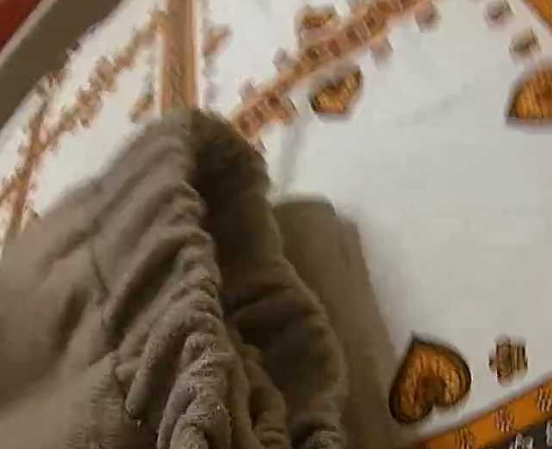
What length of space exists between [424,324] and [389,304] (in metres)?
0.016

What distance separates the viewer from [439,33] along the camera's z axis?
0.243 meters

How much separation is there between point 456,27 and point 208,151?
0.124m

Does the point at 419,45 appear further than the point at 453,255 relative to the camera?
Yes

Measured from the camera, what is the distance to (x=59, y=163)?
47.7 cm

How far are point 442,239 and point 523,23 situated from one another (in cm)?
8.9

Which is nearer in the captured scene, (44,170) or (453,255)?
(453,255)

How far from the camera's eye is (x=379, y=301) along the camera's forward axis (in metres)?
0.199

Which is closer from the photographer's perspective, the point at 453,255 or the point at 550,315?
the point at 550,315

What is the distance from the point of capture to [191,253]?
0.146 metres

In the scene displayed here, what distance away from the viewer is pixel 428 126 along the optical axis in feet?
0.729

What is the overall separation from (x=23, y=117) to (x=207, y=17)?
0.318 metres

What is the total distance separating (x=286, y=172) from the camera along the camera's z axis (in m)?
0.267

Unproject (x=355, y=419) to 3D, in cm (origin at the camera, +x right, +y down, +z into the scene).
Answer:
(2.1, 5.0, 16.1)

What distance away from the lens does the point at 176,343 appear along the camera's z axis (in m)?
0.131

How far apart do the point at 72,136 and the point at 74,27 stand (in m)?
0.745

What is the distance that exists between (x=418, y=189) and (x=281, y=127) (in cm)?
9.2

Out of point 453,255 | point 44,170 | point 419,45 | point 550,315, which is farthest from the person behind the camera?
point 44,170

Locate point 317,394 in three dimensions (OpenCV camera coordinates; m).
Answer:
(0.010, 0.038, 0.142)

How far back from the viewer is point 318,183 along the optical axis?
249mm

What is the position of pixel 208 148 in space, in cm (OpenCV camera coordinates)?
(-1.8, -2.1, 17.3)

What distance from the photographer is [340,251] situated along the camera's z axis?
0.212 metres

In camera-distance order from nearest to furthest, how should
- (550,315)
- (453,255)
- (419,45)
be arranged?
1. (550,315)
2. (453,255)
3. (419,45)
